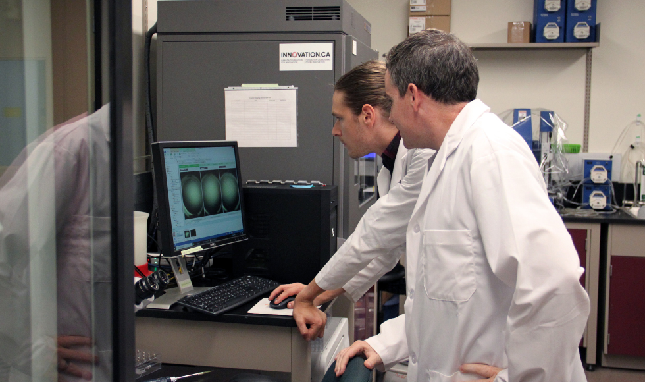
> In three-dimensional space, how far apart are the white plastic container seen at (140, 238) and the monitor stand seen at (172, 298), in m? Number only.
0.27
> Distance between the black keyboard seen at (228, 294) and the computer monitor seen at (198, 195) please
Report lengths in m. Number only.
0.34
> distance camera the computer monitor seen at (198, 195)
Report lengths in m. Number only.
2.58
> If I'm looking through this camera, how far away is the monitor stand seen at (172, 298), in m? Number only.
2.51
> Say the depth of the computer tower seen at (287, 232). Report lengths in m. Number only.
2.71
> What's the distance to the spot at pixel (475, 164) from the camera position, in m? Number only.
1.91
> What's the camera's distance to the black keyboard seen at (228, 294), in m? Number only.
2.49
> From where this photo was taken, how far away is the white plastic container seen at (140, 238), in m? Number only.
2.66
